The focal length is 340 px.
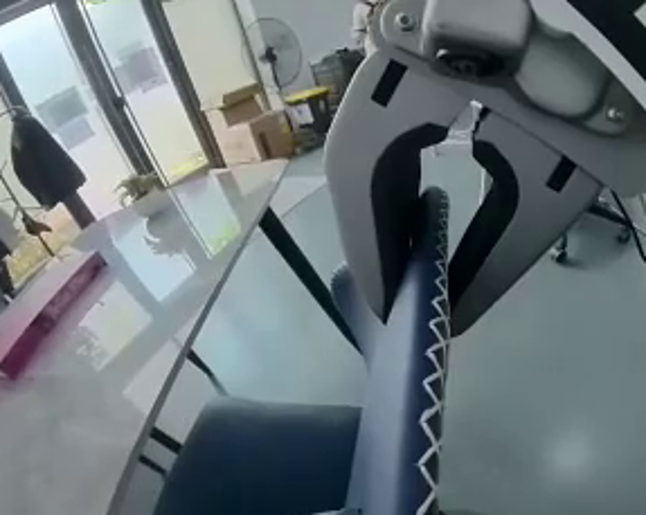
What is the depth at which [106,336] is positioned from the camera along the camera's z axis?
0.369 meters

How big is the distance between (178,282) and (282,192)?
8.868 feet

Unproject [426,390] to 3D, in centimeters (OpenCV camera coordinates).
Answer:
(3.1, 4.0, 9.5)

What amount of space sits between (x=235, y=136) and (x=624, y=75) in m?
4.185

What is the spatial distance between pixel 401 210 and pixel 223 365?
1453 millimetres

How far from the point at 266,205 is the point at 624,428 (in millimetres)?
1127

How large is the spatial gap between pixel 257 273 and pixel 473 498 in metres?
1.605

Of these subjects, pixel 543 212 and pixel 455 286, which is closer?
pixel 543 212

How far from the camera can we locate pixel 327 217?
2367 millimetres

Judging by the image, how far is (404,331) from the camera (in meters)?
0.122

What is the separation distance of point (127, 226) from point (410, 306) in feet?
2.462

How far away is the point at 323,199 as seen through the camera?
2.657 meters

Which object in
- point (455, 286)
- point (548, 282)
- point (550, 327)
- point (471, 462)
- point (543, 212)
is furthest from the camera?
point (548, 282)

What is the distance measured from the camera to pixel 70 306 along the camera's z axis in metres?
0.482

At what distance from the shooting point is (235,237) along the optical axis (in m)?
0.467

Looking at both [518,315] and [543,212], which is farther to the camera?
[518,315]

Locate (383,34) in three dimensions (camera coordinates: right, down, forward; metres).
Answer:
(0.017, -0.073, 0.105)

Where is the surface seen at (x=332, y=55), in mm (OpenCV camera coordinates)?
(46, -2576, 4249)

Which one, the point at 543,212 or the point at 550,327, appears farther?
the point at 550,327

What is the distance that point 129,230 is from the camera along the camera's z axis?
685 mm

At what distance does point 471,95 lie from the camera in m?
0.105

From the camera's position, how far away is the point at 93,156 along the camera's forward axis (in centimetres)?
333.4

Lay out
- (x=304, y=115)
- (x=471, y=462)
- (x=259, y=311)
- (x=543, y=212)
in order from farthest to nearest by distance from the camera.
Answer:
(x=304, y=115) → (x=259, y=311) → (x=471, y=462) → (x=543, y=212)
